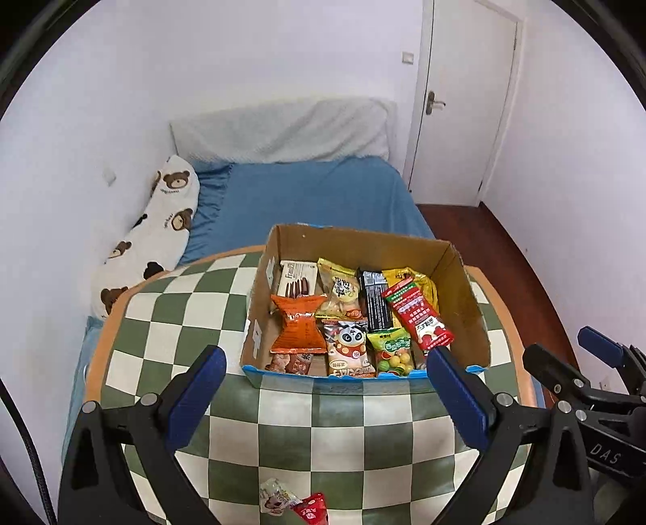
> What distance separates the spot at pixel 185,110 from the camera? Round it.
116cm
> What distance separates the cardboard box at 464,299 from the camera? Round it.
36cm
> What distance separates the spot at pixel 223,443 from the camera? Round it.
28cm
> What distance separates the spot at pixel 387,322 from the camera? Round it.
38cm
